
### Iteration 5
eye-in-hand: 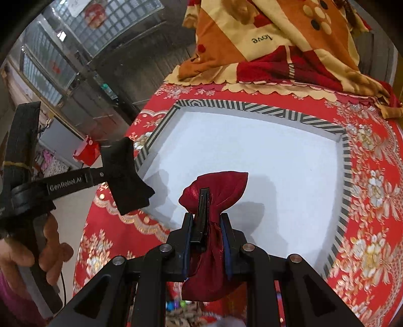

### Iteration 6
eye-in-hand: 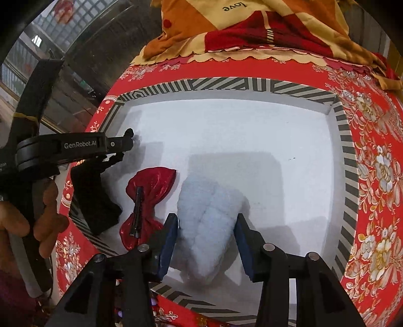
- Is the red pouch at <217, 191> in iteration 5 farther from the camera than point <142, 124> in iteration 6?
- no
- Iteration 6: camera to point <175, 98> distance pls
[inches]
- 8.1 inches
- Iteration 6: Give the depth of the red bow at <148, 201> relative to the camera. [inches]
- 6.1 inches
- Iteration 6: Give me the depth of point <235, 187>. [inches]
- 5.7 inches
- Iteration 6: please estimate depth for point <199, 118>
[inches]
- 7.3 inches
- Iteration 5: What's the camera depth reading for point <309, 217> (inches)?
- 6.4 inches
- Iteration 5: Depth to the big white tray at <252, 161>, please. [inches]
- 8.8 inches
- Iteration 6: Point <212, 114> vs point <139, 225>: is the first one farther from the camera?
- yes
